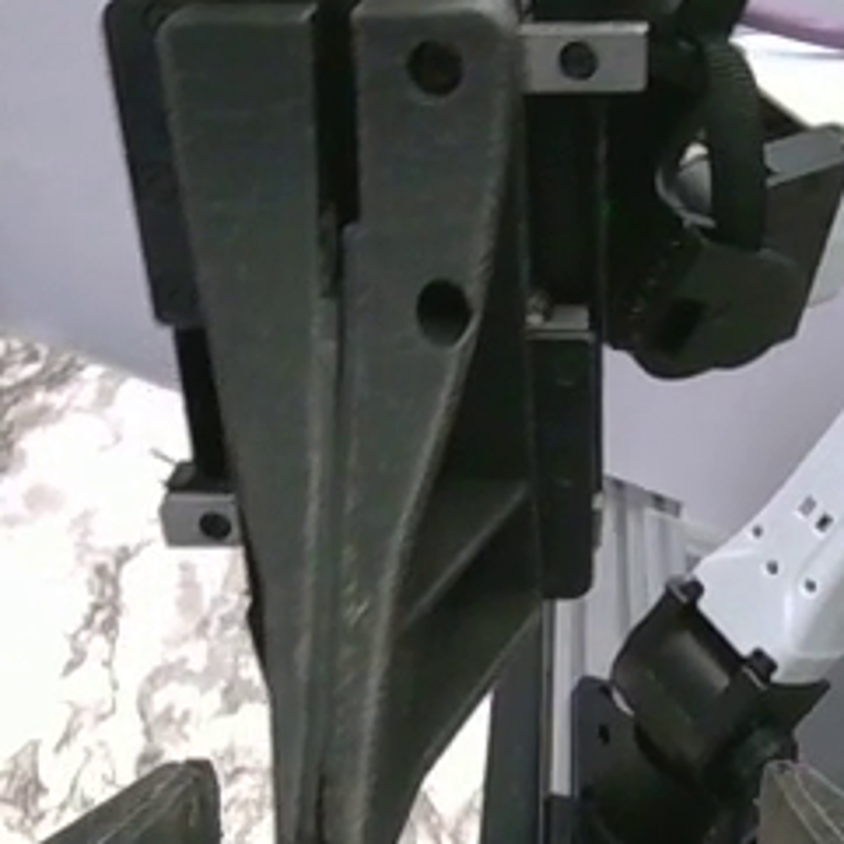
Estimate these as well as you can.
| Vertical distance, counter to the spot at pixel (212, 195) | 39.1 centimeters. |
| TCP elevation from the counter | 37.5 centimeters. |
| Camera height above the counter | 47.9 centimeters. |
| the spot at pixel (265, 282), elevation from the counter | 38.5 centimeters. |
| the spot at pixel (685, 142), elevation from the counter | 38.3 centimeters. |
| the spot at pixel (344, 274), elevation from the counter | 38.9 centimeters. |
